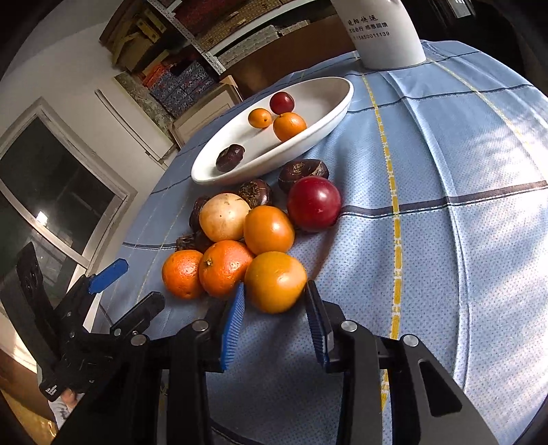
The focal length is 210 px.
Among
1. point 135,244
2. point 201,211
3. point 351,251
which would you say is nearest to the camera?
point 351,251

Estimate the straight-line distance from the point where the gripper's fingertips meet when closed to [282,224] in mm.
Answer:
44

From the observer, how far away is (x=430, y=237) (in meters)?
0.10

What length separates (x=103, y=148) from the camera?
3.158 ft

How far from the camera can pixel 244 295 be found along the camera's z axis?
12.8 cm

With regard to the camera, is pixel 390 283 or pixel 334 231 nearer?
pixel 390 283

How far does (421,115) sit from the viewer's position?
156mm

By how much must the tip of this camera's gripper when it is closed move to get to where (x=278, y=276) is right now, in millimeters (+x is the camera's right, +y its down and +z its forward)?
(0, -13, -16)

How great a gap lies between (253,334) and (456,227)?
0.15 metres

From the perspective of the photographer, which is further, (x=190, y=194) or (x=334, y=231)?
(x=190, y=194)

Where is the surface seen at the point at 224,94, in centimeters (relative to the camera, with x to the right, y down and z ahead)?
(-31.4, -84.3, 105.2)

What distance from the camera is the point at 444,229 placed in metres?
0.10

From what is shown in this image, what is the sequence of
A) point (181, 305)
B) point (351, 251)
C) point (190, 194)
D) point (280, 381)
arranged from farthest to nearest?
point (190, 194) → point (181, 305) → point (351, 251) → point (280, 381)

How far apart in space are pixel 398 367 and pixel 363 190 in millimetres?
124

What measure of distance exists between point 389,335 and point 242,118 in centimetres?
39.8

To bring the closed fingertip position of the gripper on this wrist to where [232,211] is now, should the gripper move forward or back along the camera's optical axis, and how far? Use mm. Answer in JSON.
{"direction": "forward", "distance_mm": 31}

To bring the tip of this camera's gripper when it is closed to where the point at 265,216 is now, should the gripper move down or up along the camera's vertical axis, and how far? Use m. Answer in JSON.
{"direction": "up", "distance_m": 0.048}

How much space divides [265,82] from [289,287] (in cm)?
126.8

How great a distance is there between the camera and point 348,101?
0.577 ft

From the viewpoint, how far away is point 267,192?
0.625 ft

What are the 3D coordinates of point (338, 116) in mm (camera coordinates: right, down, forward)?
(61, -114, 177)

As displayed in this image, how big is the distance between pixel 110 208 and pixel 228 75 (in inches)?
45.52

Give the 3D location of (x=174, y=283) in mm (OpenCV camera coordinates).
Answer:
(-82, 40, 153)

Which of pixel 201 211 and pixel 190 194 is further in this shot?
pixel 190 194

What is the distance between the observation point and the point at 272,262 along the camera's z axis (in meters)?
0.12

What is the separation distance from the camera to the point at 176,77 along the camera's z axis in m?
1.08

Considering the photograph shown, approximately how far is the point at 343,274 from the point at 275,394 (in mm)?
84
